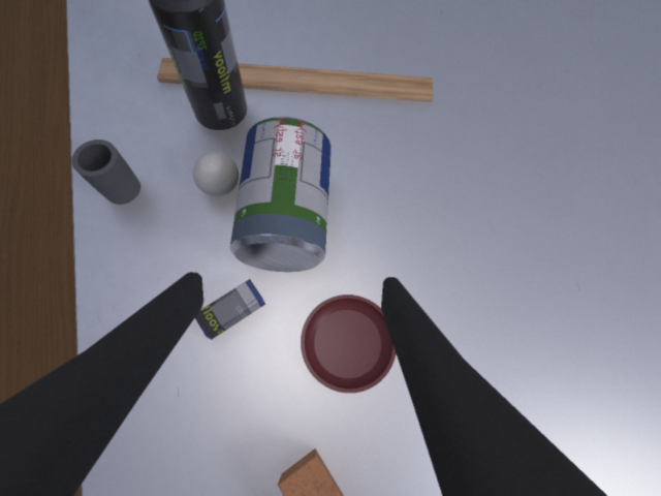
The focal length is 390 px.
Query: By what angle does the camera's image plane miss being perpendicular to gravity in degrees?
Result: 21
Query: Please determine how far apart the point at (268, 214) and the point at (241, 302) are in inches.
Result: 3.1
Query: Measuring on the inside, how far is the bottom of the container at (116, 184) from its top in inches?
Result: 1.8
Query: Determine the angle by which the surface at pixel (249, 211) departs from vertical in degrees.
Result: 56
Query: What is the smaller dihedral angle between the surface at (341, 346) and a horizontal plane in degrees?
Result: 0
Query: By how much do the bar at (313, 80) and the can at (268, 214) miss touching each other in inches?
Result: 3.6
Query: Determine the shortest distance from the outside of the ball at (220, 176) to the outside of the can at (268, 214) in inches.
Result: 0.4
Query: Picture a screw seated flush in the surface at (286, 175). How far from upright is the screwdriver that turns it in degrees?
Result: 7
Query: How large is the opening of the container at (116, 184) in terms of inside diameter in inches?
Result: 1.0
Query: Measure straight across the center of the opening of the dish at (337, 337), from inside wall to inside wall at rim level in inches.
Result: 2.8
